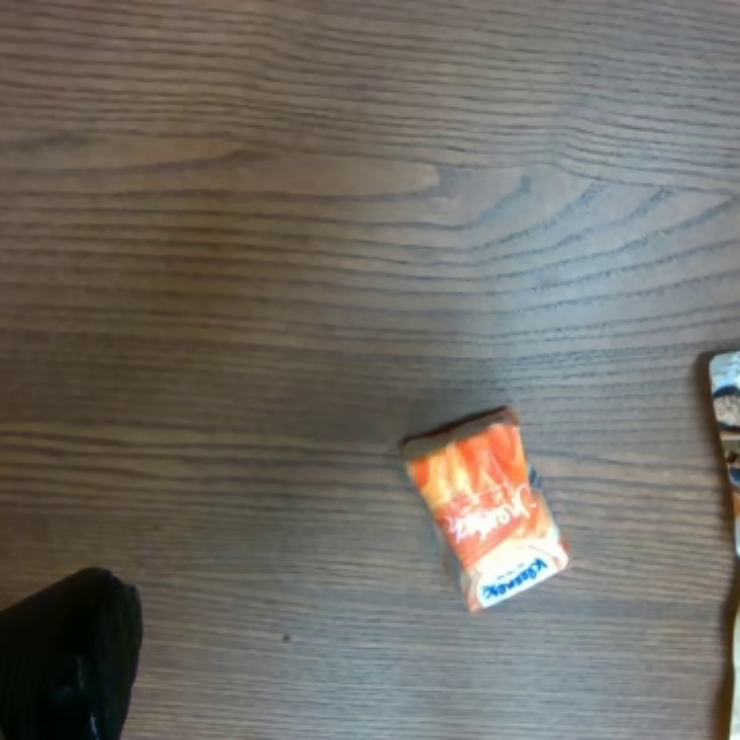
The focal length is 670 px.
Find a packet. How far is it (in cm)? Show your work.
Pixel: (467, 463)
Edges: (439, 526), (539, 489)
Span in pixels = √((539 − 439)² + (526 − 489)²) = 107 px
Physical span ≈ 4.4 cm
Depth = focal length × physical span / span in pixels = 670 × 4.4 / 107 = 27.6 cm
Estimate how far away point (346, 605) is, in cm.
31.2
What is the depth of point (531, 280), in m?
0.297
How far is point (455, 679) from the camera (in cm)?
32.1
